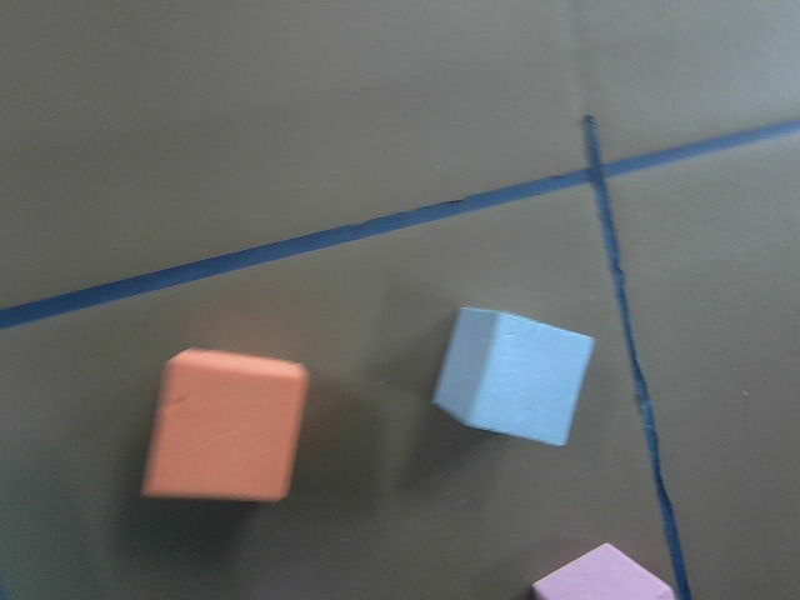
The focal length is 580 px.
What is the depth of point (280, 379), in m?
0.28
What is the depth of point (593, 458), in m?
0.39
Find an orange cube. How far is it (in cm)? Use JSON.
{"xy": [229, 418], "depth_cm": 27.3}
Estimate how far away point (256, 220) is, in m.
0.33
